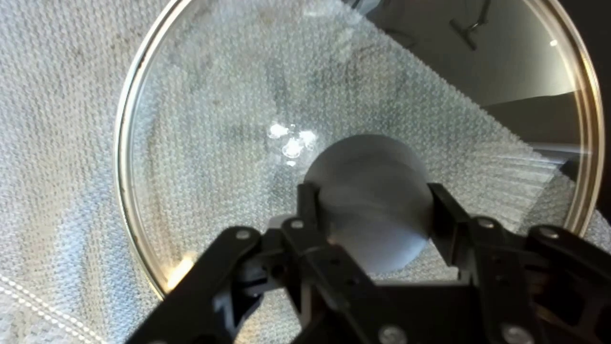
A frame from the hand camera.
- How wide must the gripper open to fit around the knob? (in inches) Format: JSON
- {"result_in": 2.0}
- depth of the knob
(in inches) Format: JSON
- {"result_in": 6.0}
